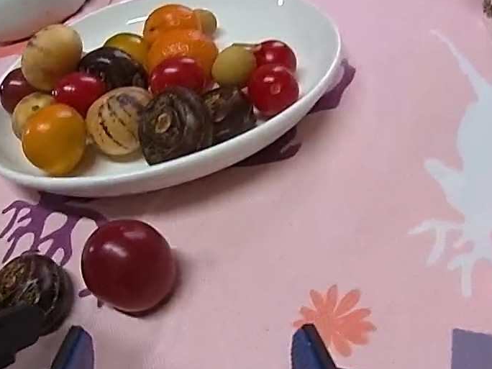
> How wide does the hand have to open to take the glossy dark red round fruit near [126, 258] in inches?
1.6
> whats closer to the camera the glossy dark red round fruit near [126, 258] or the white plate
glossy dark red round fruit
